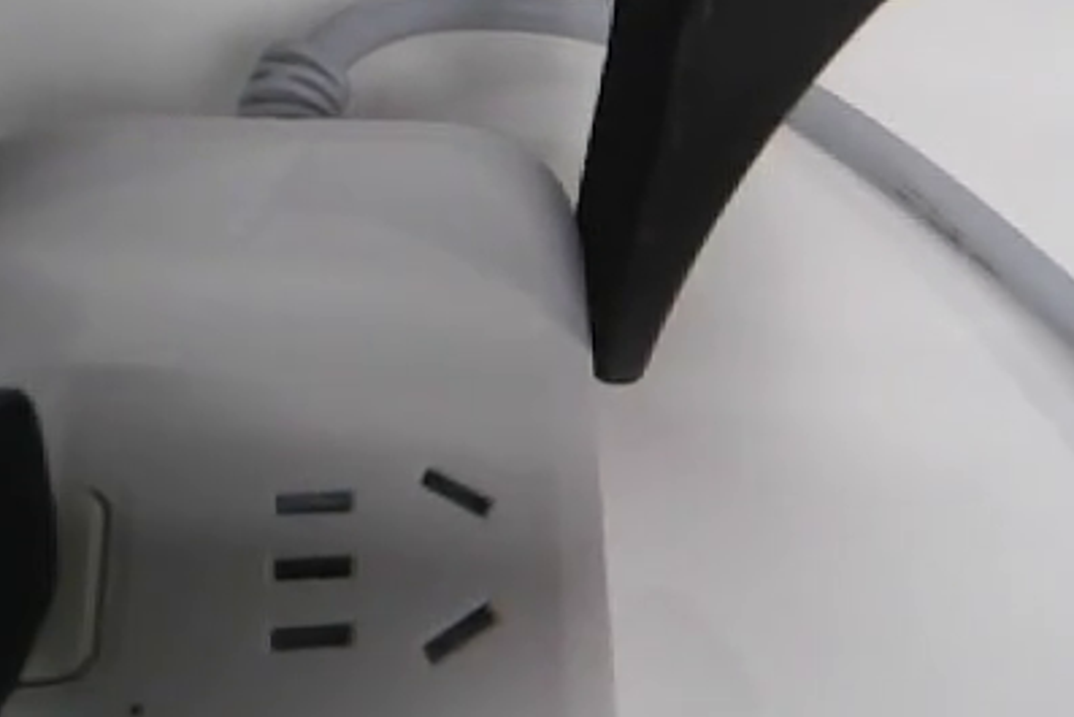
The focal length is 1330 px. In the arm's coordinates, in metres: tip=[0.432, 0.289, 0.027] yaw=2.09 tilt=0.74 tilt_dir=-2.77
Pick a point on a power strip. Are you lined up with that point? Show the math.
Power strip: pixel (298, 347)
Going straight down, the gripper lands at: (560, 587)
Gap right in the picture ≈ -0.029 m
Gap up in the picture ≈ 0.024 m
Picture right, in the arm's axes = (cos(yaw), sin(yaw)) = (cos(2.09), sin(2.09)) = (-0.496, 0.868)
Picture up, in the arm's axes = (-sin(yaw), cos(yaw)) = (-0.868, -0.496)
Move = gap right × picture right + gap up × picture up = -0.029 × (-0.496, 0.868) + 0.024 × (-0.868, -0.496) = (-0.006, -0.037) m
New position = tip + move = (0.432, 0.289) + (-0.006, -0.037) = (0.426, 0.252) m
Length of the move = √((-0.006)² + (-0.037)²) = 0.037 m
Lined up (within 0.02 m)? 0.037 ≥ 0.02, so no
